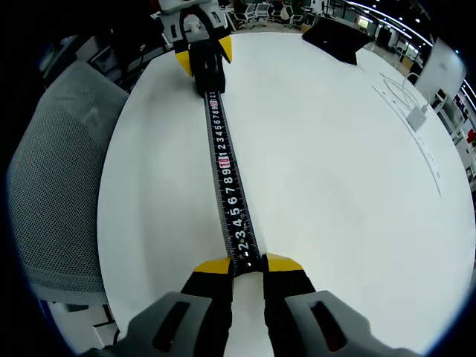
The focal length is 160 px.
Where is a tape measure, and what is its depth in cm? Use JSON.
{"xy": [239, 233], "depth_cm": 12.3}
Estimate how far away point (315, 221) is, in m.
0.137
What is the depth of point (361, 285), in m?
0.103
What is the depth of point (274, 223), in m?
0.139
